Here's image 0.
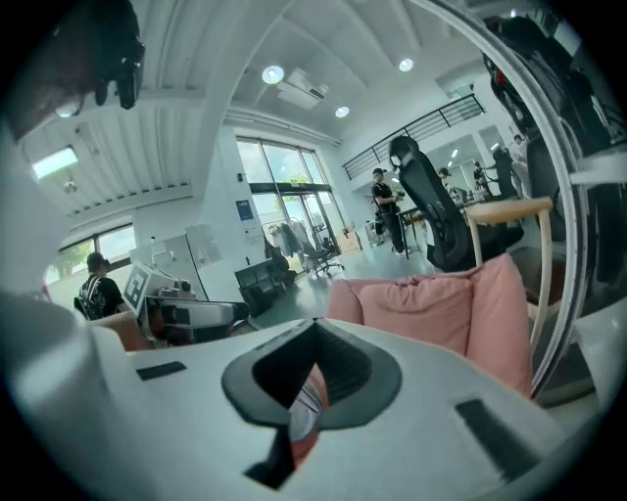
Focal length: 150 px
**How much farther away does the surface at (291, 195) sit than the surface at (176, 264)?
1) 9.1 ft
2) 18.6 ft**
1)

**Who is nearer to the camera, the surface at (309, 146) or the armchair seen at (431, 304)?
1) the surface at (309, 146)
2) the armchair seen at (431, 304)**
2)

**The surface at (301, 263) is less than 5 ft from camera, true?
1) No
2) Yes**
1)

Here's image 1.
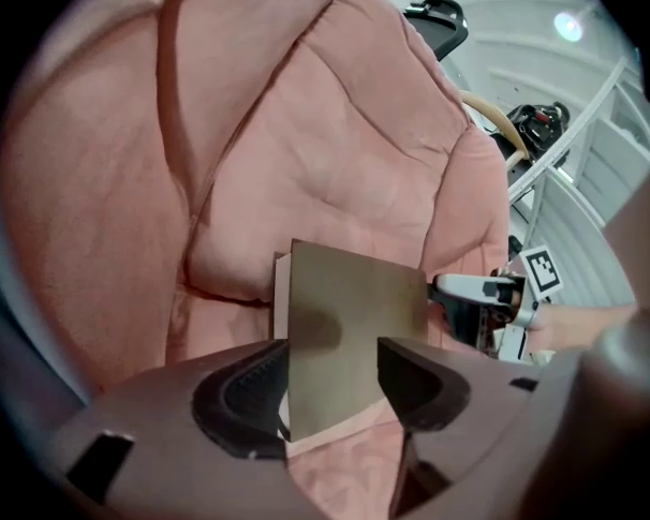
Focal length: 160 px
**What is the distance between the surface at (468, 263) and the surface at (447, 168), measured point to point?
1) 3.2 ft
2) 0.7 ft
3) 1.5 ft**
2)

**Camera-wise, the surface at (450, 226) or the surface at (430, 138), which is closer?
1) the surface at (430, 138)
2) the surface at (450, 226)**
1)

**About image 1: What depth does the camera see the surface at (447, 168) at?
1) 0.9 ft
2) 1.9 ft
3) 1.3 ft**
1)

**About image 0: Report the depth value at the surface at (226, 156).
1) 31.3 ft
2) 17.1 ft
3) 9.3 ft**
3)

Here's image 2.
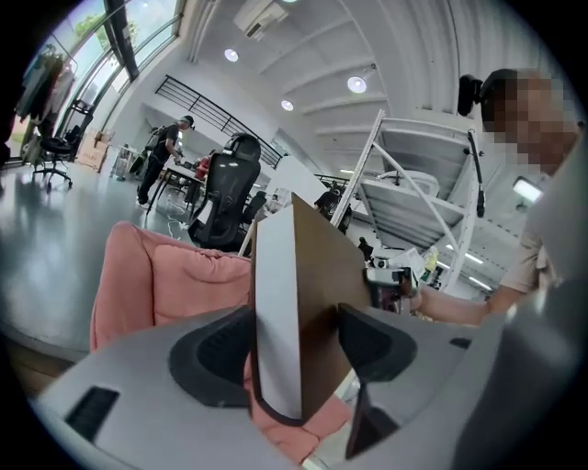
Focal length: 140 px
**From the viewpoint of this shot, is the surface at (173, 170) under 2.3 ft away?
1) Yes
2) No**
2)

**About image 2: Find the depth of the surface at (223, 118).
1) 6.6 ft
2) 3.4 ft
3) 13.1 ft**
3)

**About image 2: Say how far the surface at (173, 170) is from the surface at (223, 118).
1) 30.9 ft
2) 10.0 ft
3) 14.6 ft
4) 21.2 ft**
3)

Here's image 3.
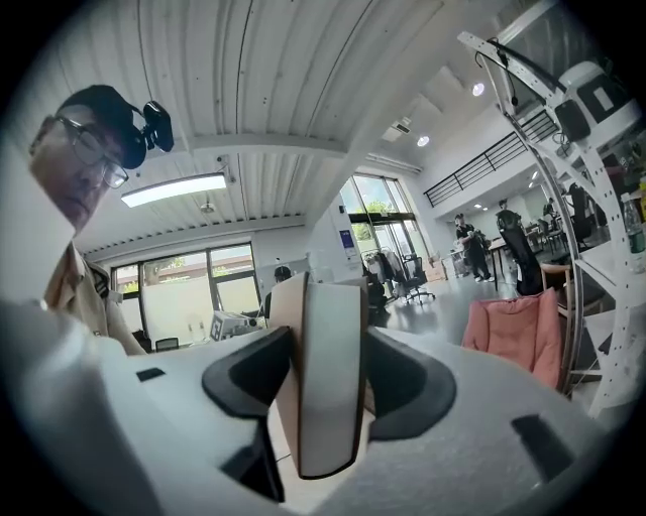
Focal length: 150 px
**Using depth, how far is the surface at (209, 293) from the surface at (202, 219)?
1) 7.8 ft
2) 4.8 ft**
2)

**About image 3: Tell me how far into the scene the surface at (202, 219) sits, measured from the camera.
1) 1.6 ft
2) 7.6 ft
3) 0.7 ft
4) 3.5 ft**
2)

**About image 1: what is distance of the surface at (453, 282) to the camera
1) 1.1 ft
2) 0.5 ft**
2)

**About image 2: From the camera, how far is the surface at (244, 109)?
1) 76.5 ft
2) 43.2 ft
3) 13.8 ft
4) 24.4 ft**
3)

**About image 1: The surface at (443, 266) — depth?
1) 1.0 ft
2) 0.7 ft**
1)

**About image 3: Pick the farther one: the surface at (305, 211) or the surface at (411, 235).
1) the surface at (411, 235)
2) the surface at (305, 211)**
1)

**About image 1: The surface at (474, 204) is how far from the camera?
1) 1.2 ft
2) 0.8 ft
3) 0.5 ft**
2)

